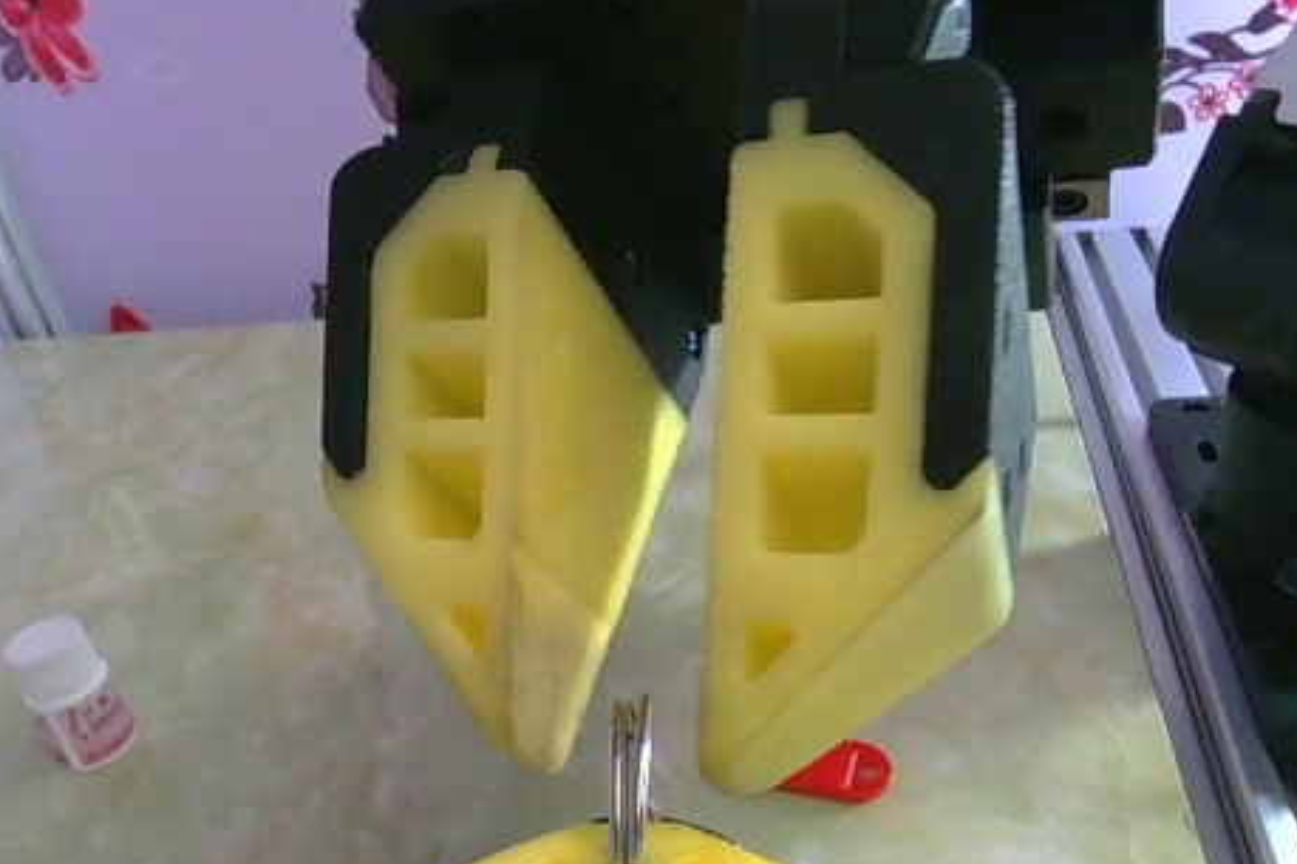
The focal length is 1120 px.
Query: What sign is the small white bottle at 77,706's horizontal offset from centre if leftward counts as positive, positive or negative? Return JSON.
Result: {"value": "positive"}
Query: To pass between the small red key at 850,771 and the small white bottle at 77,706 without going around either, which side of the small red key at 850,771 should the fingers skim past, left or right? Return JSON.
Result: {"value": "left"}
